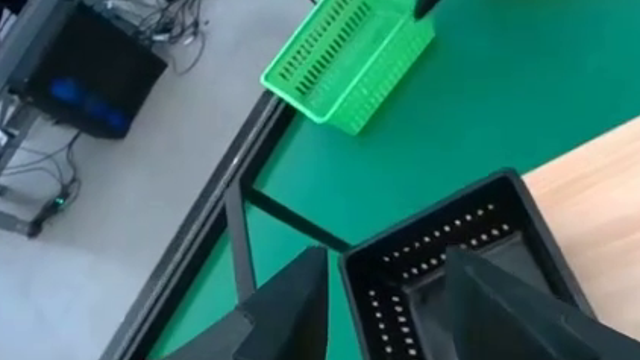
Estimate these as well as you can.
The side of the gripper that the black basket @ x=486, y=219 is on is the right.
Along the gripper's pointing direction, the black basket lies ahead of the fingertips by 16.5 cm.
